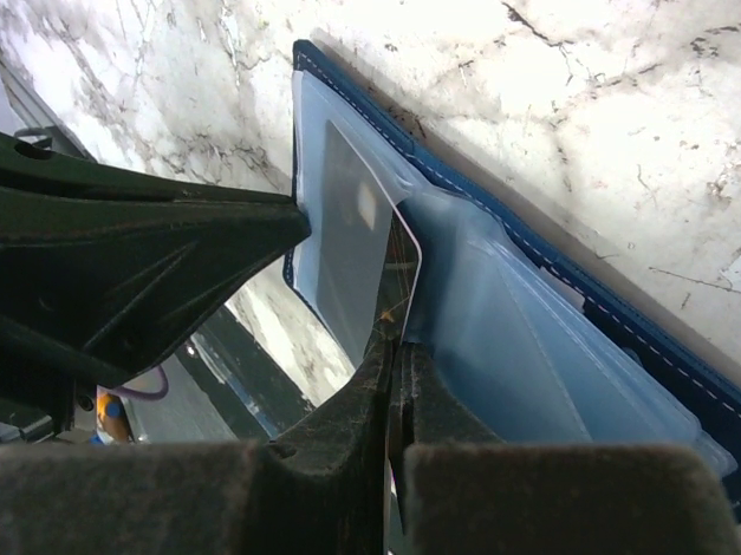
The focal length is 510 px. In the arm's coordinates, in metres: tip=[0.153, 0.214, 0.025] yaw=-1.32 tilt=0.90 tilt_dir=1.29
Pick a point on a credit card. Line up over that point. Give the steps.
Credit card: pixel (395, 278)
Spot straight below the gripper: (437, 330)
Error right in the image ≈ -0.003 m
Error up in the image ≈ 0.022 m
Image right, in the arm's axes = (cos(yaw), sin(yaw)) = (cos(-1.32), sin(-1.32)) = (0.248, -0.969)
Image up, in the arm's axes = (-sin(yaw), cos(yaw)) = (0.969, 0.248)
Move = error right × image right + error up × image up = -0.003 × (0.248, -0.969) + 0.022 × (0.969, 0.248) = (0.021, 0.008) m
Target = tip + move = (0.153, 0.214) + (0.021, 0.008) = (0.174, 0.222) m
Length of the move = √(0.021² + 0.008²) = 0.022 m
Lined up to begin with (within 0.02 m)? 0.022 ≥ 0.02, so no
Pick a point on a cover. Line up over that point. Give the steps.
Cover: pixel (675, 366)
Spot straight below the gripper: (437, 330)
Error right in the image ≈ 0.069 m
Error up in the image ≈ 0.025 m, after correcting for the viewing angle (in raw pixels, the point is below the landing spot)
Image right, in the arm's axes = (cos(yaw), sin(yaw)) = (cos(-1.32), sin(-1.32)) = (0.248, -0.969)
Image up, in the arm's axes = (-sin(yaw), cos(yaw)) = (0.969, 0.248)
Move = error right × image right + error up × image up = 0.069 × (0.248, -0.969) + 0.025 × (0.969, 0.248) = (0.041, -0.061) m
Target = tip + move = (0.153, 0.214) + (0.041, -0.061) = (0.194, 0.153) m
Length of the move = √(0.041² + (-0.061)²) = 0.073 m
Lined up to begin with (within 0.02 m)? 0.073 ≥ 0.02, so no
